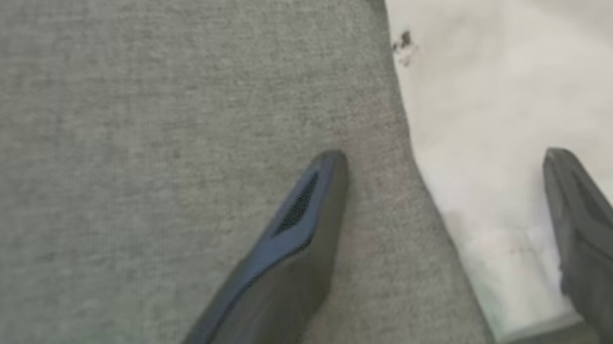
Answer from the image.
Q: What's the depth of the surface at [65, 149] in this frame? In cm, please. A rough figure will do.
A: 10
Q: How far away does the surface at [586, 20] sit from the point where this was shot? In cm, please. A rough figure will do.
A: 12
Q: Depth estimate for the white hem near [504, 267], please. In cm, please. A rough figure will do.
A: 9
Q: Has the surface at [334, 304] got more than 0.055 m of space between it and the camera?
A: yes
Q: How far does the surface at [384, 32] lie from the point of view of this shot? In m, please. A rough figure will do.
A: 0.12
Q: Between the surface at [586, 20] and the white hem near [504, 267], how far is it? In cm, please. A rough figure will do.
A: 7
